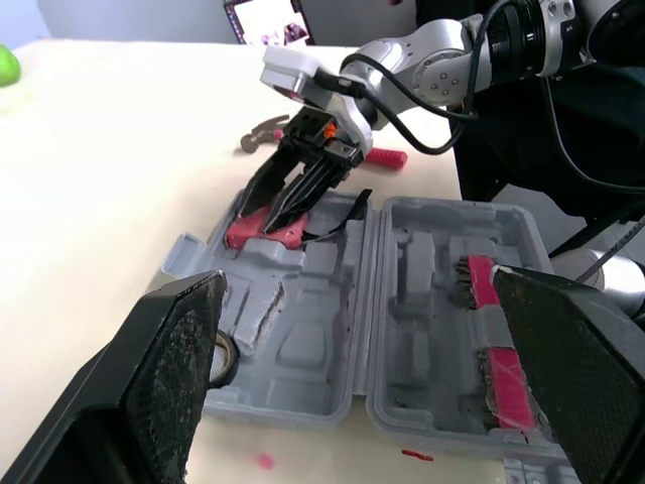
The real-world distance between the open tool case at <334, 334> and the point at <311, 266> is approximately 2.3 inches.
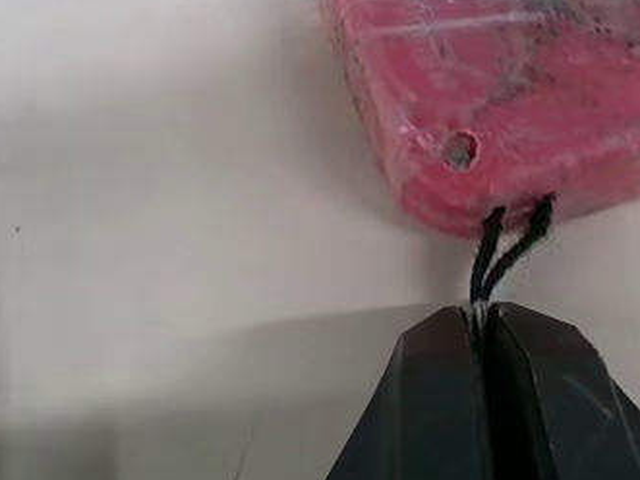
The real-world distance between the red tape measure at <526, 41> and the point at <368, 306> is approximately 1.7 inches.
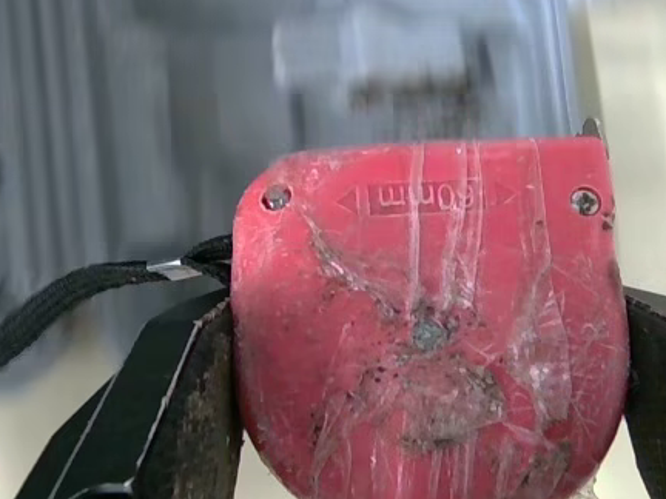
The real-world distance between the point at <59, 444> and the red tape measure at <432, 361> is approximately 1.7 inches.
